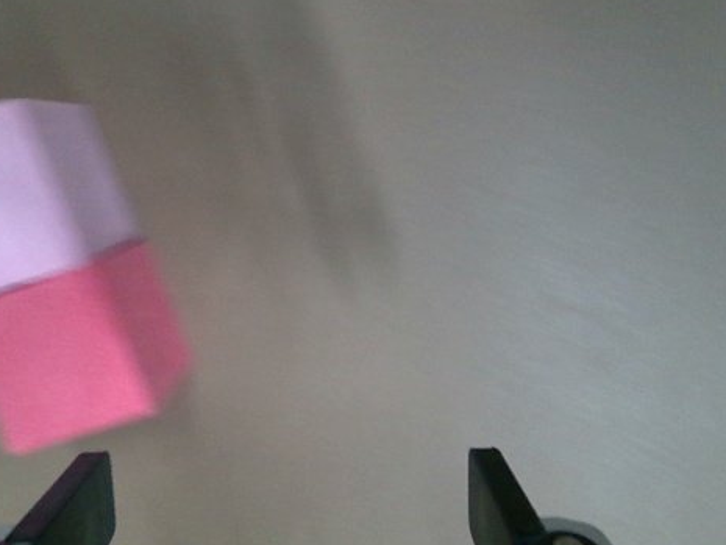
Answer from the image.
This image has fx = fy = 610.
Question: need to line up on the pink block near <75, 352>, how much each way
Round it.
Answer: 8cm left, 1cm up

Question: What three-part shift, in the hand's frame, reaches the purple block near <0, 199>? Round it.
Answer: 10cm left, 7cm up, 6cm forward

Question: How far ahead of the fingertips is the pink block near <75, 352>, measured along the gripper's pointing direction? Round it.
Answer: approximately 6cm

